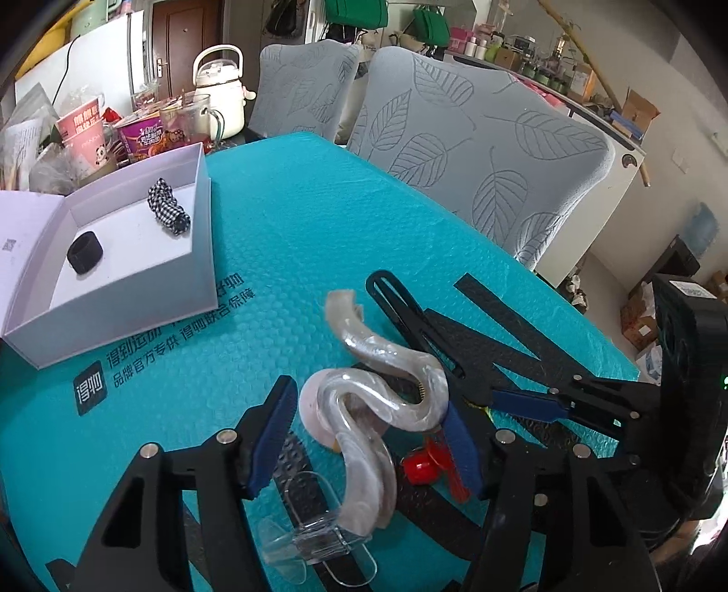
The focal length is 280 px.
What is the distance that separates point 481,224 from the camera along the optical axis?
1.290ft

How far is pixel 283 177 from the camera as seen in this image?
305mm

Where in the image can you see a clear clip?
[314,542]

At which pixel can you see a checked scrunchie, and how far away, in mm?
(166, 212), 218 mm

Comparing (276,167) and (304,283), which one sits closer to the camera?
(304,283)

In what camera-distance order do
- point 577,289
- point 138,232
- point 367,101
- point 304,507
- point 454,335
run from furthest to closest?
point 577,289
point 367,101
point 138,232
point 454,335
point 304,507

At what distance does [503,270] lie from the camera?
0.823 feet

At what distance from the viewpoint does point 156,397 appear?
144mm

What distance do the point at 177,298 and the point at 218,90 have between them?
41.7cm

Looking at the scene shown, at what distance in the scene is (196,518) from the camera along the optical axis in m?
0.105

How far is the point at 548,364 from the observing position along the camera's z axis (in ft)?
0.636

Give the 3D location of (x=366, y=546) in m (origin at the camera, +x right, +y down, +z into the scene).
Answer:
(0.002, 0.131, 0.112)

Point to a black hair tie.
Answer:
(87, 253)

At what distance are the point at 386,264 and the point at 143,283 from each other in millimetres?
194

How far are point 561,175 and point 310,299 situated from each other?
0.382 metres

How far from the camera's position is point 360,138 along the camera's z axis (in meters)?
0.453

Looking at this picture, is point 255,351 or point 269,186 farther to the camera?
point 269,186

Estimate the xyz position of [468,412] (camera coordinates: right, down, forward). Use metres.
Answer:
(0.036, 0.036, 0.086)

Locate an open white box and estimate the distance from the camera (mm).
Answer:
(200,255), 171 mm

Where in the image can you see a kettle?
(219, 91)

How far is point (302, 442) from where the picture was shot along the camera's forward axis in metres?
0.147

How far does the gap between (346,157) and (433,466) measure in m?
0.370
